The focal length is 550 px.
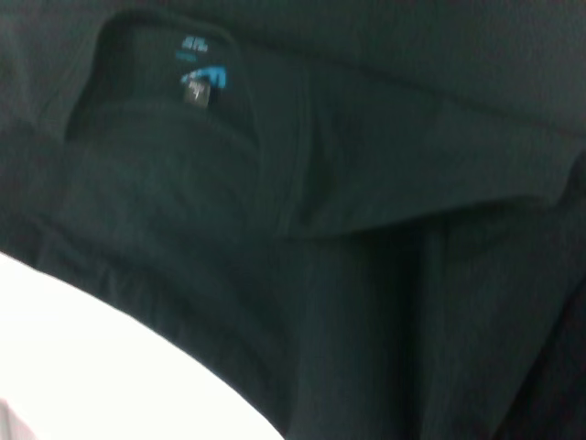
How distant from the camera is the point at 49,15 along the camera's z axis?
0.399 m

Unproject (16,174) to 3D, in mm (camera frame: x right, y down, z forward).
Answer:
(-205, -34, 405)

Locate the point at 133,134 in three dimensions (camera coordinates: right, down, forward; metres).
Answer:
(-0.107, -0.056, 0.360)

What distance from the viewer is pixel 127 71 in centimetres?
36.4

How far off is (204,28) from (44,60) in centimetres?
14.7

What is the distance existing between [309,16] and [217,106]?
3.11 inches

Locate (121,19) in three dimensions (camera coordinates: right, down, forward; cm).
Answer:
(-11.4, -12.9, 35.8)

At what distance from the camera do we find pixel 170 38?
0.344 meters

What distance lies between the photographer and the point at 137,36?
0.357 meters

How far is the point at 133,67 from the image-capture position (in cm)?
36.1

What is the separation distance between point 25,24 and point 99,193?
152mm

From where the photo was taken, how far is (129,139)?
1.181 feet

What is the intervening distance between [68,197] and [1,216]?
6.0cm

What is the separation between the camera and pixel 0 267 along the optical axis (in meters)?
0.414

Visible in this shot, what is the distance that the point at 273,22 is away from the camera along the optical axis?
0.975ft

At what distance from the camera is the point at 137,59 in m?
0.359
